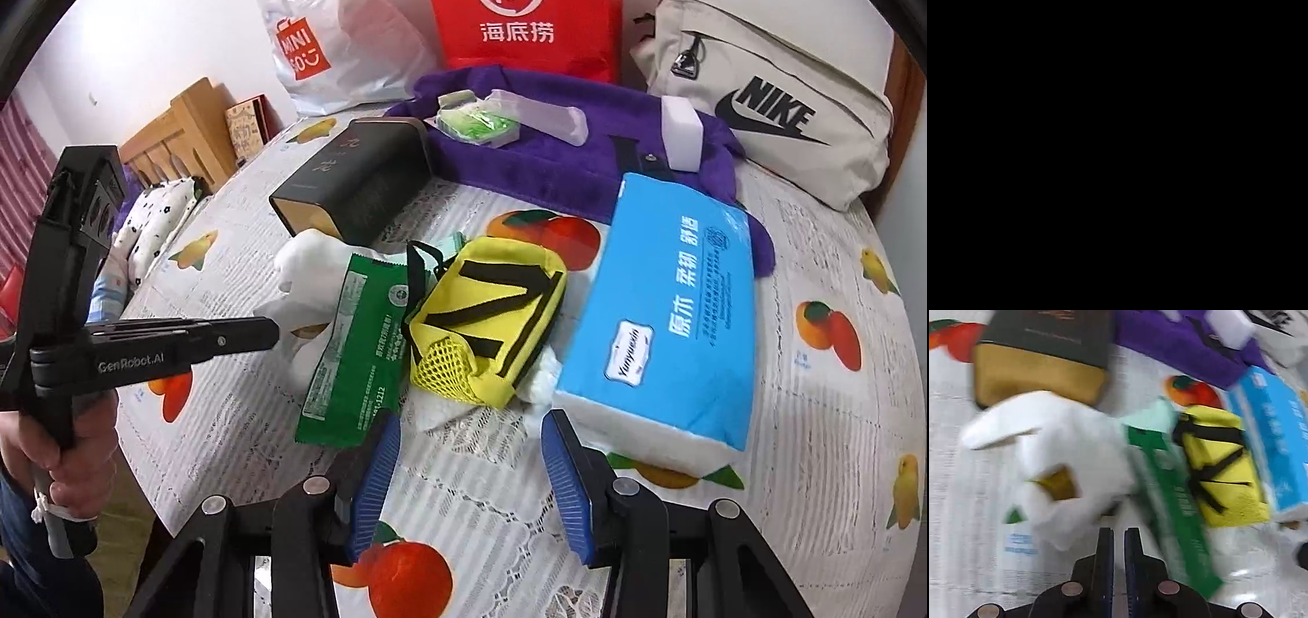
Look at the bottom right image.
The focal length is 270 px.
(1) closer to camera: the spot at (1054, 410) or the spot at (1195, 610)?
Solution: That's the spot at (1195, 610).
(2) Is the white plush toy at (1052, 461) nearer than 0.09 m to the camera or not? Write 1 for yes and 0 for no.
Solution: 0
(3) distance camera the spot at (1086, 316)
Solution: 0.149 m, roughly.
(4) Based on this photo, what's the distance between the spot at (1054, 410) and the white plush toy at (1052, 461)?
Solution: My estimate is 0.029 m.
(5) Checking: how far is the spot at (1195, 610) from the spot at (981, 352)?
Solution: Roughly 0.148 m.
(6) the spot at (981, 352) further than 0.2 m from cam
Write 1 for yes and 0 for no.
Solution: 0
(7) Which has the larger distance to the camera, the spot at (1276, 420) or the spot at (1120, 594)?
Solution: I'd go with the spot at (1276, 420).
